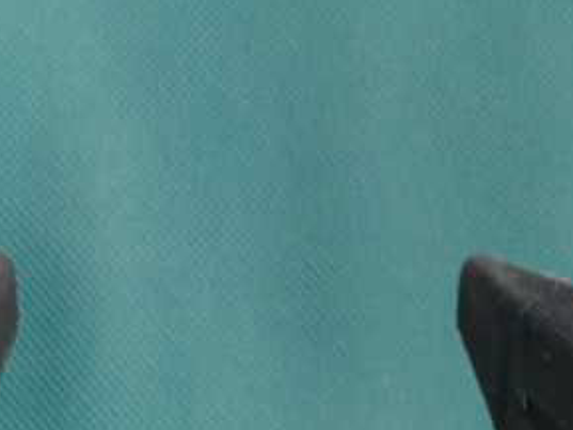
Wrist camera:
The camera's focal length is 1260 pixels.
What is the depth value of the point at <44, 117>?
234 mm
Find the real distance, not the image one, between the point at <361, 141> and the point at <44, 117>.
60 mm
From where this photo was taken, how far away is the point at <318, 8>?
244 mm
